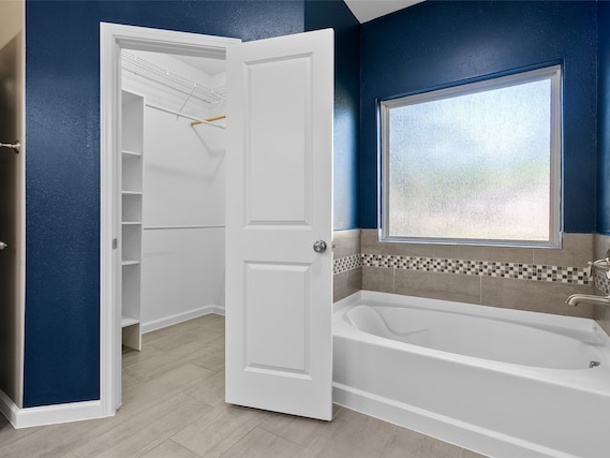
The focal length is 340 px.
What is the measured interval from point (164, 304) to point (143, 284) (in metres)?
0.32

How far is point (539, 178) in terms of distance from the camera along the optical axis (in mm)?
2209

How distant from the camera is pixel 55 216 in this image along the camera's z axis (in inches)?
68.1

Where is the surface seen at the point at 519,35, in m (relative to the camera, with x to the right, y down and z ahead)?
(1.37, -1.23, 2.20)

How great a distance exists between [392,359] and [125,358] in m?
2.00

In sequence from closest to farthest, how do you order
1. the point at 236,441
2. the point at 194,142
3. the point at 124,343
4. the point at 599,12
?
the point at 236,441 → the point at 599,12 → the point at 124,343 → the point at 194,142

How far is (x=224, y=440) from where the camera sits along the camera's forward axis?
1.63 metres

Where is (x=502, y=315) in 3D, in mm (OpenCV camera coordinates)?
(1294, 571, 2258)

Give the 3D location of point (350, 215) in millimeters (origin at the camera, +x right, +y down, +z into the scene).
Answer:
(349, -108, 2659)

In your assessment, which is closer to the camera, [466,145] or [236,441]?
[236,441]

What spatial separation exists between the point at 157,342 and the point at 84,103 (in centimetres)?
200

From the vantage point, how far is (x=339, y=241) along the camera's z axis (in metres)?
2.48

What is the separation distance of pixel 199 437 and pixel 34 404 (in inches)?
35.0

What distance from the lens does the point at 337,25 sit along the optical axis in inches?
96.2

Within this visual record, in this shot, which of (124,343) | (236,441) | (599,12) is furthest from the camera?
(124,343)

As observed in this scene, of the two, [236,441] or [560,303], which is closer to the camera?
[236,441]

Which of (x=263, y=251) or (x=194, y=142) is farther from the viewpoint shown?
(x=194, y=142)

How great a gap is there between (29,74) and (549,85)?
2969 mm

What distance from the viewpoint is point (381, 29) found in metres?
2.71

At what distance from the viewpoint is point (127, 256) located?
2842 millimetres

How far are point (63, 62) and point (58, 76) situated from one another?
0.08 meters

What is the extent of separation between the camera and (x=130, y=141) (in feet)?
9.20

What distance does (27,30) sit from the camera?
167 centimetres
